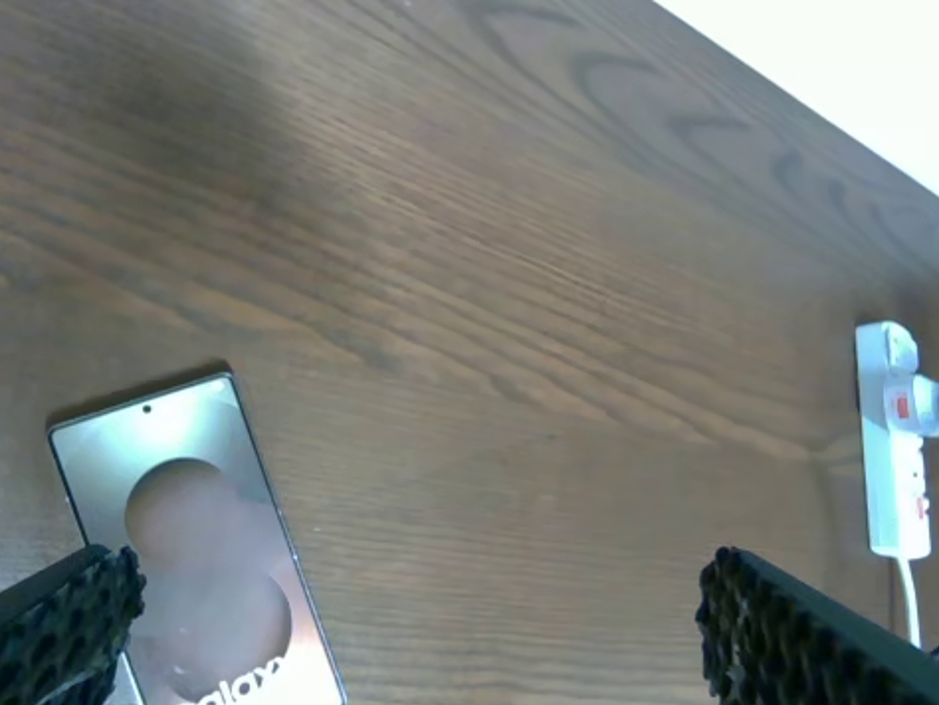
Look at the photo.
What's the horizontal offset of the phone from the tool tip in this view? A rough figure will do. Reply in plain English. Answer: The lateral move that lines the hand up with the phone is 106 mm left.
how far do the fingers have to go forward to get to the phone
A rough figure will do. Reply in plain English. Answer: Along where the gripper points, the separation between its tips and the phone is 148 mm.
